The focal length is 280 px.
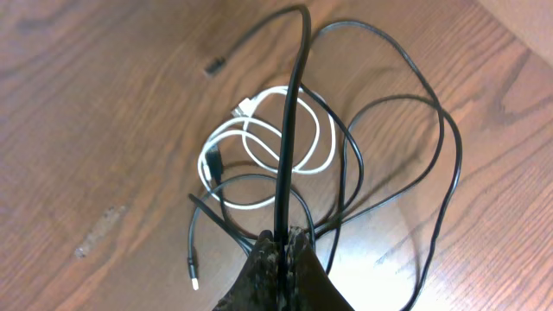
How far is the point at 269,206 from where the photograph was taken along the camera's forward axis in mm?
331

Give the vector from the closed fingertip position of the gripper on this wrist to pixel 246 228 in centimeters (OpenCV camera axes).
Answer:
(-3.2, 5.3, 23.6)

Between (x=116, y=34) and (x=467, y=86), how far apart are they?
428 mm

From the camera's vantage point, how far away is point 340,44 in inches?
13.16

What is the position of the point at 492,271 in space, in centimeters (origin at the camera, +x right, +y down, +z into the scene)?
(26.0, 14.0, 33.0)

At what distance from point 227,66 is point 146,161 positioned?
14.9 centimetres

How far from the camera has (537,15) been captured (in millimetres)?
329

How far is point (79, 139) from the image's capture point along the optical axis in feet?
1.096

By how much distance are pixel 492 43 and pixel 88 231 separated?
0.534 m

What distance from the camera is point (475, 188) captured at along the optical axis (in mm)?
331

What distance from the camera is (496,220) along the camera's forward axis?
33.0 cm

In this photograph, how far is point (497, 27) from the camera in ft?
1.095

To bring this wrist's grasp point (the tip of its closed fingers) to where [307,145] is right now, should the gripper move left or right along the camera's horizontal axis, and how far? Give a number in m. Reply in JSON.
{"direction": "right", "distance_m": 0.039}

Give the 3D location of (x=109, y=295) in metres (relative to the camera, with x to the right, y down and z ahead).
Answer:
(-0.196, 0.169, 0.330)

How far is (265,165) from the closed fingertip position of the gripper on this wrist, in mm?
238

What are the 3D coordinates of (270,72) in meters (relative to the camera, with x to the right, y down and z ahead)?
(-0.004, -0.098, 0.334)

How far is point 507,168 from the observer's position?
0.332 meters

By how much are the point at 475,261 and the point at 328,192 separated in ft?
0.635

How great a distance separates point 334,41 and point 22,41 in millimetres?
377

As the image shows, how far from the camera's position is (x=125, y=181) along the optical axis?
13.10 inches

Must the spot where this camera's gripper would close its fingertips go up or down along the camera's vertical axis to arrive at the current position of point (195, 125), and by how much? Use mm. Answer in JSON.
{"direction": "up", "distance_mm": 69}

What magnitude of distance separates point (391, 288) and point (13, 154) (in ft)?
1.574
